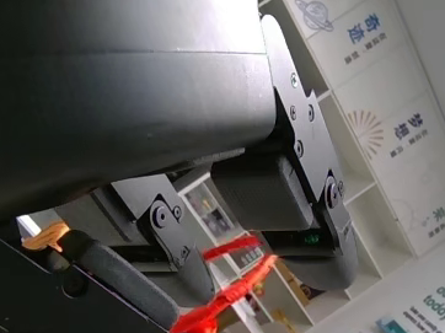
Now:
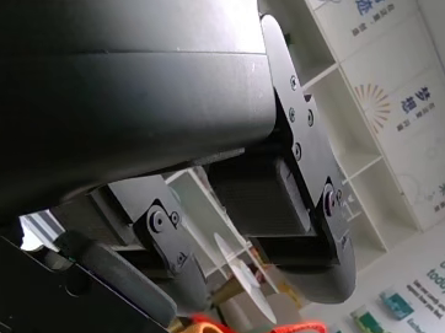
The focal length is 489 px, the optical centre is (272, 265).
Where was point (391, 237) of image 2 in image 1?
[386, 263]
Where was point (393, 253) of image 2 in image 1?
[389, 280]
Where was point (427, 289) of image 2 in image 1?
[424, 315]
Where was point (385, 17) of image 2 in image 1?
[377, 46]
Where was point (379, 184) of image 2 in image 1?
[373, 210]
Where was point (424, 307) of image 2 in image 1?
out of view
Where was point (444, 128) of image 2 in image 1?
[437, 154]
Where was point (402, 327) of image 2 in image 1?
out of view
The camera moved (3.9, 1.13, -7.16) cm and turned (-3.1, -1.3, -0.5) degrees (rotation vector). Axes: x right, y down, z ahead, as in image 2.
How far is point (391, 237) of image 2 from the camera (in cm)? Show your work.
Match in image 1: (386, 263)
Lens distortion: small
Without the rotation = (386, 263) rotated by (3.1, 1.3, 0.5) degrees = (398, 237)
Parallax in x = 398 - 391 = 7 px, too small to triangulate
Depth by eye ~ 432.1 cm
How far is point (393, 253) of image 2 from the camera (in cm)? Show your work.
Match in image 1: (389, 280)
Lens distortion: small
Without the rotation = (389, 280) rotated by (3.1, 1.3, 0.5) degrees = (401, 255)
Parallax in x = 401 - 393 = 8 px, too small to triangulate
Depth by eye ~ 419.3 cm
